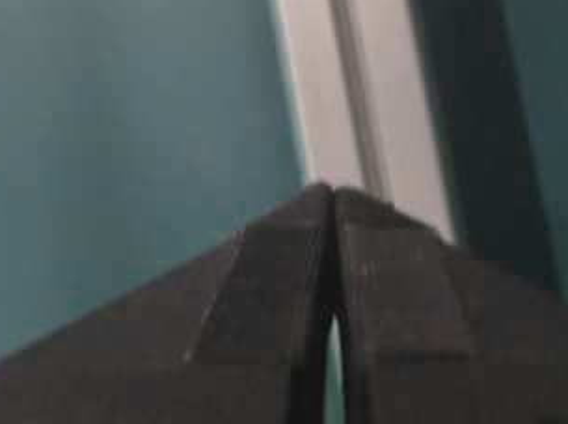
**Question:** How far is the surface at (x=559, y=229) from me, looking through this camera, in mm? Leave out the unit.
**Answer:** 310

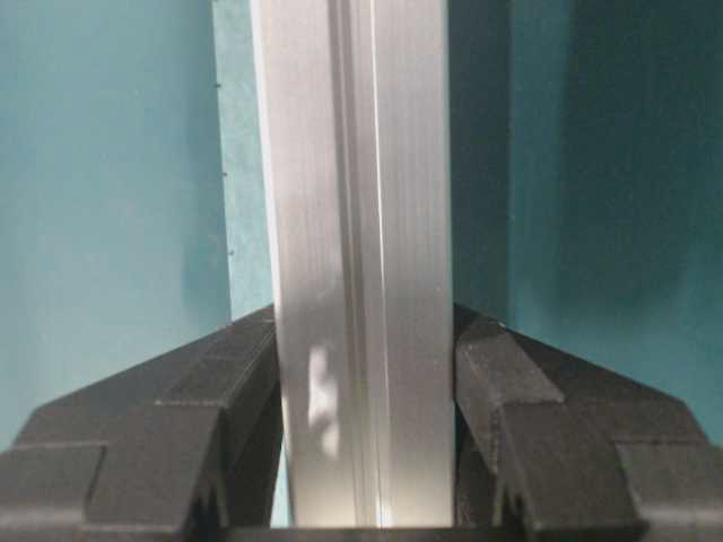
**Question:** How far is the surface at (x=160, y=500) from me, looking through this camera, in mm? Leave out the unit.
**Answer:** 70

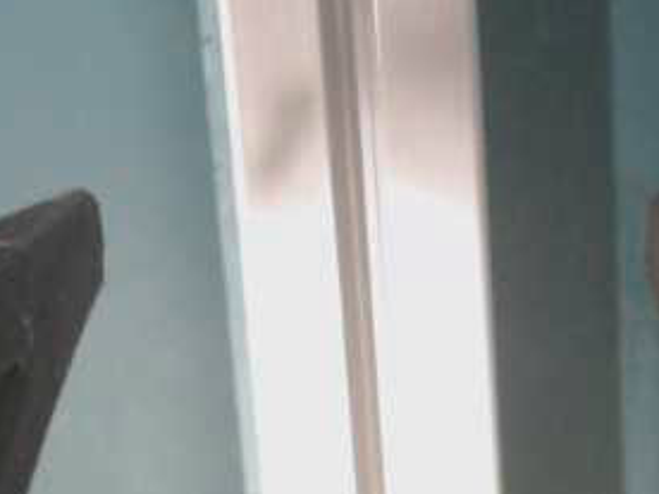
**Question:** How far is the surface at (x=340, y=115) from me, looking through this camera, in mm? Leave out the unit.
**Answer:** 174

